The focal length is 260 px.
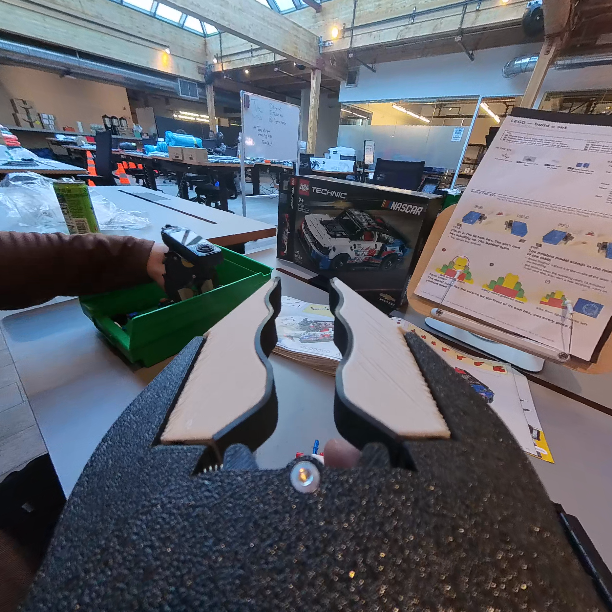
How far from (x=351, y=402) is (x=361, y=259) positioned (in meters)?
0.650

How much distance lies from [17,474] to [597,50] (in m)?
7.805

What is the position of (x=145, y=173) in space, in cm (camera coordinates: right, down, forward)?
(-247.8, -205.2, 414.8)

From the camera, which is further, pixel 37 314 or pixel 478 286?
pixel 37 314

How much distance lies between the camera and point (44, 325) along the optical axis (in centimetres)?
49.9

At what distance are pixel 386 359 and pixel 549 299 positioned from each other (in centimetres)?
53.2

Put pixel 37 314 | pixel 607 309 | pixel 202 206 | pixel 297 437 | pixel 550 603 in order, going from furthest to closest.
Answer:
pixel 202 206, pixel 37 314, pixel 607 309, pixel 297 437, pixel 550 603

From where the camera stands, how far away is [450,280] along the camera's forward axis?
0.518 m

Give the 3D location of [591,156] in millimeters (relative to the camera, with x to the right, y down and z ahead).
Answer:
(510, -266, 470)

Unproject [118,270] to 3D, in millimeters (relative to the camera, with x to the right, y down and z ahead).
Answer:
(-324, -61, 462)

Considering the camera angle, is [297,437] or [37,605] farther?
[297,437]

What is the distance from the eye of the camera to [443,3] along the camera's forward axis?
15.270 feet

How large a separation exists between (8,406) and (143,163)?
12.639 ft

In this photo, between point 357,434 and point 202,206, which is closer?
point 357,434

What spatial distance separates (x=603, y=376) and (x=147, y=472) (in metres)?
0.752

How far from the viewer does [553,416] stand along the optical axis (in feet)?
1.327

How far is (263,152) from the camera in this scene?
3.167 m

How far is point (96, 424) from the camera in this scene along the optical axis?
0.337m

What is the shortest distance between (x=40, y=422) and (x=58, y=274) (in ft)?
0.723

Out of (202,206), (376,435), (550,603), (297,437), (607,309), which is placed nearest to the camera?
(550,603)

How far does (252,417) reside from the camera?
6.7cm

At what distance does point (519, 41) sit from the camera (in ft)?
15.499

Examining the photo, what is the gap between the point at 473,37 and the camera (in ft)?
16.084
